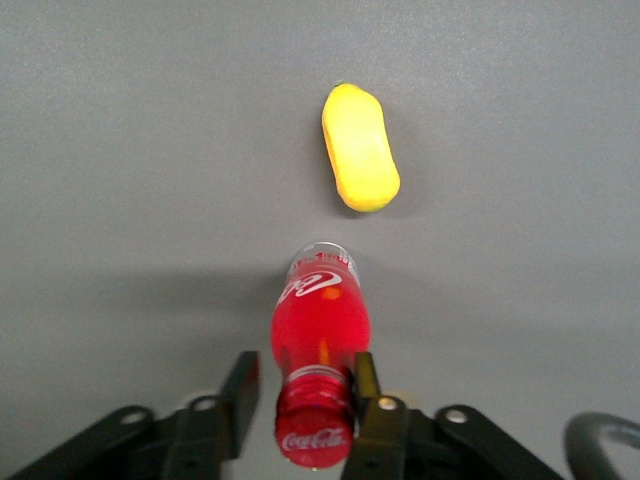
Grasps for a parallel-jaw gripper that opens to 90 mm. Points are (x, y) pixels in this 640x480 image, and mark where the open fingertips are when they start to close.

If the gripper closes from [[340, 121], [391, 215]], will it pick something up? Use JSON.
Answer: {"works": false, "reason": "finger_hits_object"}

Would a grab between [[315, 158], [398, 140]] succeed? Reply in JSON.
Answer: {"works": true}

